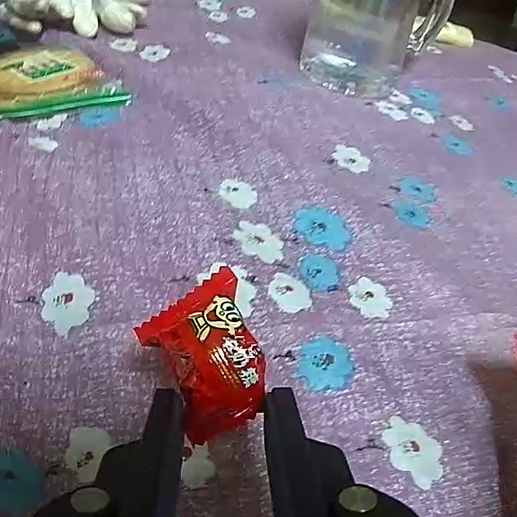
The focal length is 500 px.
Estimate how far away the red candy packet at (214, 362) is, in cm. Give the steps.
Physical size ≈ 3.7 cm
Edges: (182, 297), (245, 425)
Size in pixels = √((245 - 182)² + (425 - 297)²) = 143 px
Depth = focal length × physical size / size in pixels = 500 × 3.7 / 143 = 12.9 cm
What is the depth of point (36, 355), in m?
0.163
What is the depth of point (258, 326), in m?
0.185
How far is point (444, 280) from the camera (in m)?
0.217
